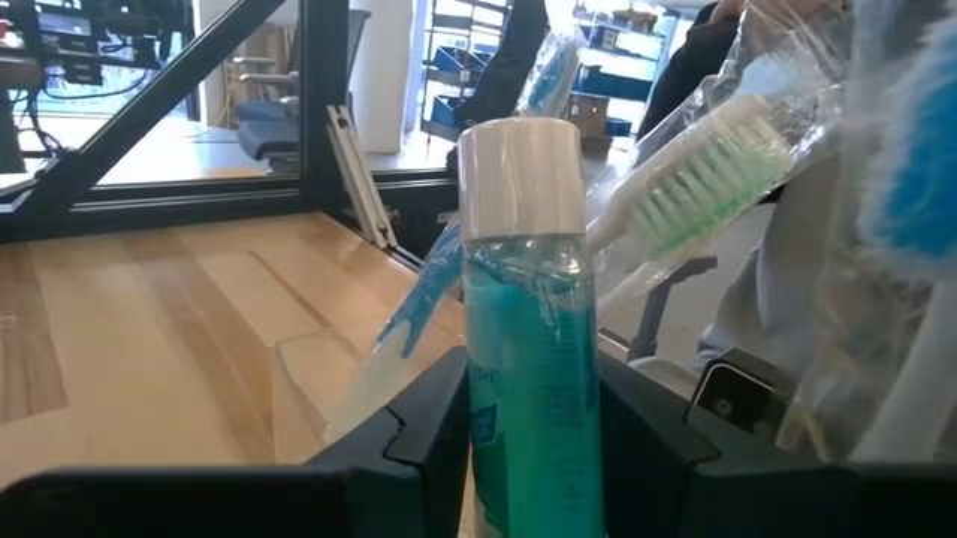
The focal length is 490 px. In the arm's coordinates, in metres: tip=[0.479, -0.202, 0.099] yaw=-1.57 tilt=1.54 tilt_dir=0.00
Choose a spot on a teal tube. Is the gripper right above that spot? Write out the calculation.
Teal tube: pixel (525, 299)
Where the gripper would land: (526, 357)
Offset right in the image ≈ -0.006 m
Offset up in the image ≈ -0.020 m (as if seen from straight overhead; perspective puts the point's pixel above the landing spot)
Image right, in the arm's axes = (cos(yaw), sin(yaw)) = (cos(-1.57), sin(-1.57)) = (0.001, -1.000)
Image up, in the arm's axes = (-sin(yaw), cos(yaw)) = (1.000, 0.001)
Move = offset right · image right + offset up · image up = -0.006 · (0.001, -1.000) + (-0.020) · (1.000, 0.001) = (-0.020, 0.006) m
Goal = tip + move = (0.479, -0.202) + (-0.020, 0.006) = (0.459, -0.196) m
Length of the move = √((-0.020)² + 0.006²) = 0.021 m
Lined up (within 0.02 m)? 0.021 ≥ 0.02, so no
